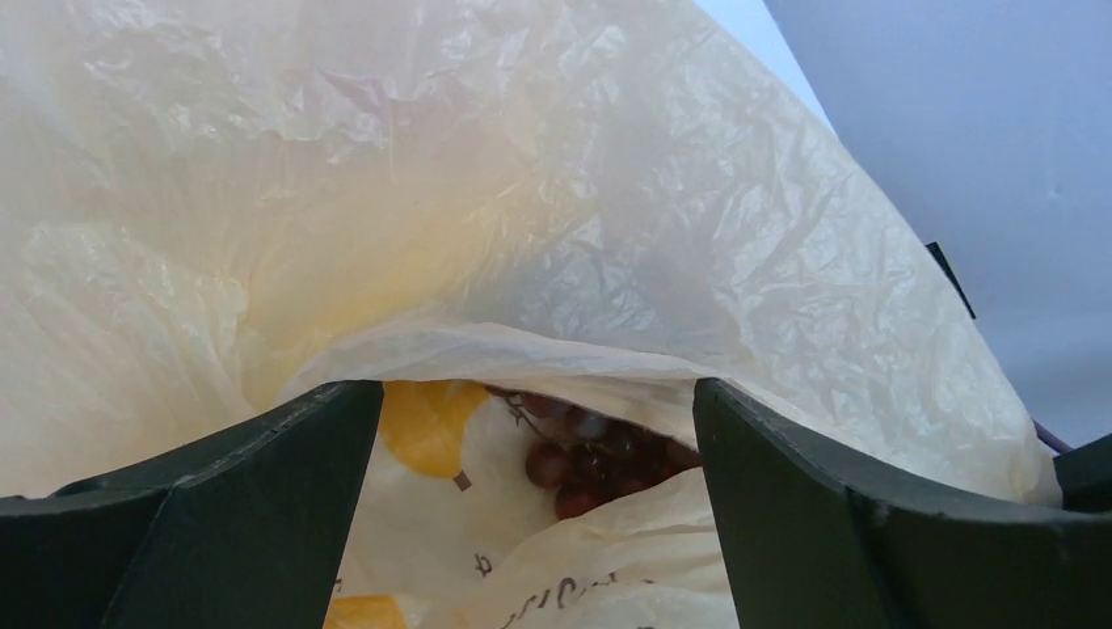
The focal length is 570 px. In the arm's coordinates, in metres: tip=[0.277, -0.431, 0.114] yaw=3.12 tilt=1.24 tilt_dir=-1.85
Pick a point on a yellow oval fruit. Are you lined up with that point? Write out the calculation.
Yellow oval fruit: at (426, 406)
Going straight down, the gripper lands at: (400, 416)
Error right in the image ~ 0.010 m
Error up in the image ~ 0.005 m
Image right, in the arm's axes = (cos(yaw), sin(yaw)) = (cos(3.12), sin(3.12)) = (-1.000, 0.022)
Image up, in the arm's axes = (-sin(yaw), cos(yaw)) = (-0.022, -1.000)
Move = error right * image right + error up * image up = 0.010 * (-1.000, 0.022) + 0.005 * (-0.022, -1.000) = (-0.010, -0.005) m
New position = tip + move = (0.277, -0.431) + (-0.010, -0.005) = (0.267, -0.436) m
Length of the move = sqrt((-0.010)**2 + (-0.005)**2) = 0.011 m
Lined up (within 0.02 m)? 0.011 < 0.02, so yes
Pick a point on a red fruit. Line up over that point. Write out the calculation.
Red fruit: at (546, 459)
Going straight down, the gripper lands at: (400, 416)
Error right in the image ~ 0.061 m
Error up in the image ~ -0.015 m
Image right, in the arm's axes = (cos(yaw), sin(yaw)) = (cos(3.12), sin(3.12)) = (-1.000, 0.022)
Image up, in the arm's axes = (-sin(yaw), cos(yaw)) = (-0.022, -1.000)
Move = error right * image right + error up * image up = 0.061 * (-1.000, 0.022) + (-0.015) * (-0.022, -1.000) = (-0.061, 0.016) m
New position = tip + move = (0.277, -0.431) + (-0.061, 0.016) = (0.216, -0.415) m
Length of the move = sqrt((-0.061)**2 + 0.016**2) = 0.063 m
Lined up before the move (within 0.02 m)? 0.063 >= 0.02, so no
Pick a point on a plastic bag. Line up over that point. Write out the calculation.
Plastic bag: at (492, 190)
Going straight down, the gripper lands at: (400, 416)
Error right in the image ~ 0.024 m
Error up in the image ~ 0.097 m
Image right, in the arm's axes = (cos(yaw), sin(yaw)) = (cos(3.12), sin(3.12)) = (-1.000, 0.022)
Image up, in the arm's axes = (-sin(yaw), cos(yaw)) = (-0.022, -1.000)
Move = error right * image right + error up * image up = 0.024 * (-1.000, 0.022) + 0.097 * (-0.022, -1.000) = (-0.026, -0.096) m
New position = tip + move = (0.277, -0.431) + (-0.026, -0.096) = (0.251, -0.527) m
Length of the move = sqrt((-0.026)**2 + (-0.096)**2) = 0.099 m
Lined up before the move (within 0.02 m)? 0.099 >= 0.02, so no
